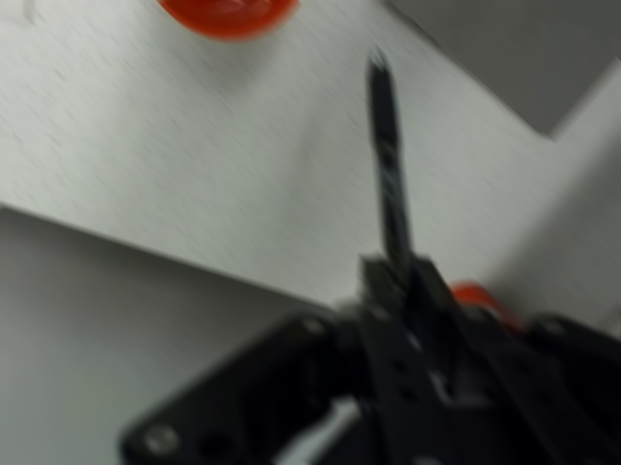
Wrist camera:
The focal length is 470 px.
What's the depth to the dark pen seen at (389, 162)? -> 17.9 centimetres
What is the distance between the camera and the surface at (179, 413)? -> 9.1 centimetres
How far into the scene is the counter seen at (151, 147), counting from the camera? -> 35.3 centimetres
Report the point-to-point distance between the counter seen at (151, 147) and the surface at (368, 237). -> 21.7 centimetres
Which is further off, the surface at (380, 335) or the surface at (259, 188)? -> the surface at (259, 188)
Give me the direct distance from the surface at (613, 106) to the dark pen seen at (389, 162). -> 39.2 centimetres
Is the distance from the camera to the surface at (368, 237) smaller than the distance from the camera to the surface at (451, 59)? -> no
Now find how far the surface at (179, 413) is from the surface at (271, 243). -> 34.4 centimetres
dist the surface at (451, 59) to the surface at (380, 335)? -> 33.0 centimetres
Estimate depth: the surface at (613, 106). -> 45.6 centimetres
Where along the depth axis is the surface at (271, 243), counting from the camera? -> 43.4 centimetres
